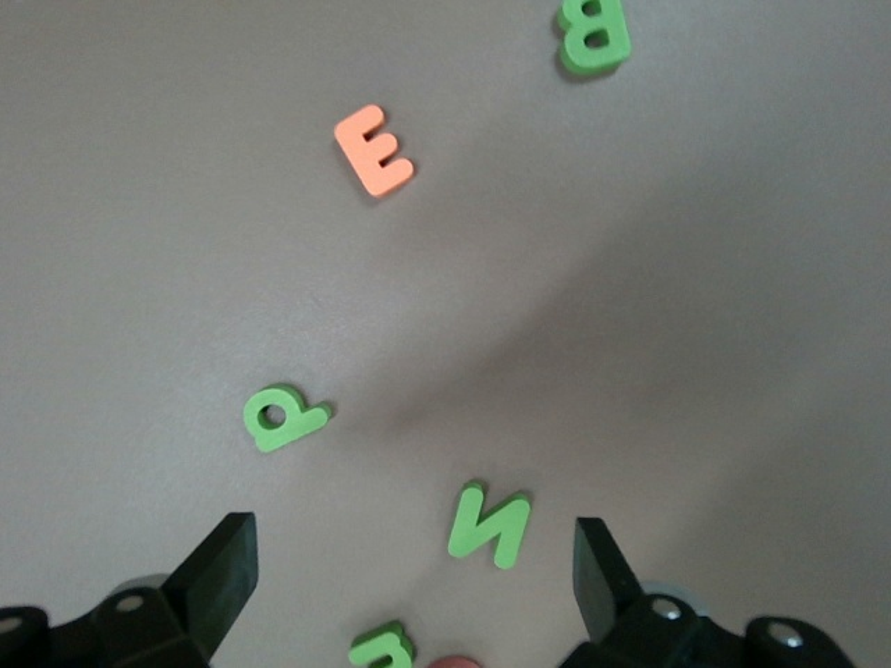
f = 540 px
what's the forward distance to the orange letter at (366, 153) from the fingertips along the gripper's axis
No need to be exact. It's 6 centimeters.
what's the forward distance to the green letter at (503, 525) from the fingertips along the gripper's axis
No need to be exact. It's 6 centimeters.
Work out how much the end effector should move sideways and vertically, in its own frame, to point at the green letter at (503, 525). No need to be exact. Move 3 centimeters right and 2 centimeters down.
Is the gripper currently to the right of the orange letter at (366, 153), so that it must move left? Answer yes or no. yes
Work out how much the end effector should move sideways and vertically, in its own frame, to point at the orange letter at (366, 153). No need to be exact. Shift 2 centimeters left and 13 centimeters up.
